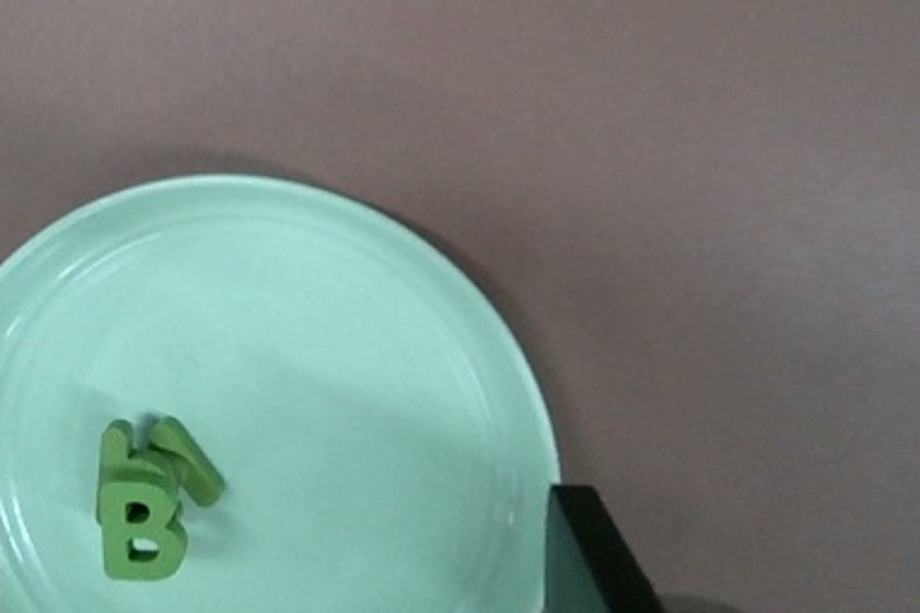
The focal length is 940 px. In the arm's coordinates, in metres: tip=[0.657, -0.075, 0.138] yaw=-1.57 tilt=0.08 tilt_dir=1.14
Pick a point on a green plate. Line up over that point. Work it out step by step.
Green plate: pixel (351, 604)
Going straight down, the gripper lands at: (326, 350)
Gap right in the image ≈ 0.006 m
Gap up in the image ≈ -0.086 m
Image right, in the arm's axes = (cos(yaw), sin(yaw)) = (cos(-1.57), sin(-1.57)) = (0.001, -1.000)
Image up, in the arm's axes = (-sin(yaw), cos(yaw)) = (1.000, 0.001)
Move = gap right * image right + gap up * image up = 0.006 * (0.001, -1.000) + (-0.086) * (1.000, 0.001) = (-0.086, -0.006) m
Goal = tip + move = (0.657, -0.075) + (-0.086, -0.006) = (0.571, -0.081) m
Distance to move = sqrt((-0.086)^2 + (-0.006)^2) = 0.086 m
Lined up before the move (within 0.02 m)? 0.086 >= 0.02, so no
